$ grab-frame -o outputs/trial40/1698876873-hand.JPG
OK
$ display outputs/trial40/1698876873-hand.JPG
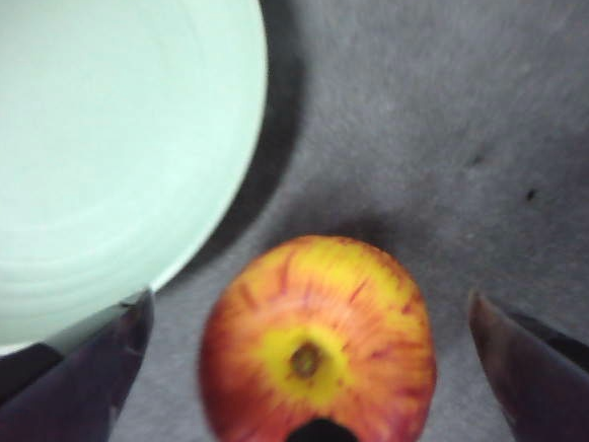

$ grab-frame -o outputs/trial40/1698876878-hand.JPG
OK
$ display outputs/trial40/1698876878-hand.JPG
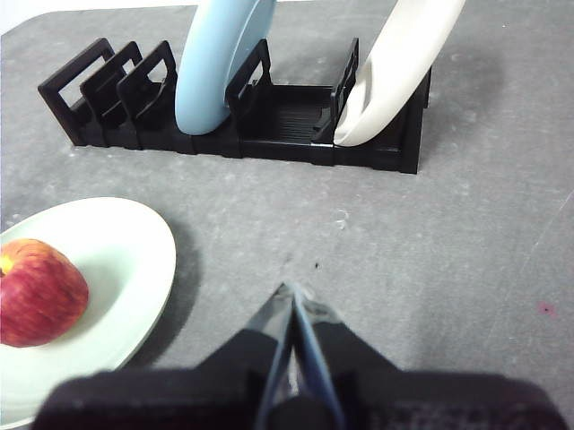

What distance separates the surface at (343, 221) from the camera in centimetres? 34.5 cm
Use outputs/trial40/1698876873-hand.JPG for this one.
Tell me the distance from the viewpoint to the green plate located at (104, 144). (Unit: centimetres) 19.0 cm
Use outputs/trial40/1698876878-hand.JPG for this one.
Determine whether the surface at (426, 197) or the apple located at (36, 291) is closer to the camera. The apple located at (36, 291)
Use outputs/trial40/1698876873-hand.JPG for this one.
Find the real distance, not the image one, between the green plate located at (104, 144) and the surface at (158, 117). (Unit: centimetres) 2.5 cm
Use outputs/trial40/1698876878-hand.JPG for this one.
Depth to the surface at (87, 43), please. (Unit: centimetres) 70.7 cm
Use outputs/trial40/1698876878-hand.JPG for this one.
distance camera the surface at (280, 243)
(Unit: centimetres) 34.0 cm
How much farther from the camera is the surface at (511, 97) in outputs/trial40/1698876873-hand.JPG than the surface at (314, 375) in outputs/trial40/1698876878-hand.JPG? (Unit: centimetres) 9.1 cm
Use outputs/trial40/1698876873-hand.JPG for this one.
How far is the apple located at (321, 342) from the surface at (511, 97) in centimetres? 12.8 cm
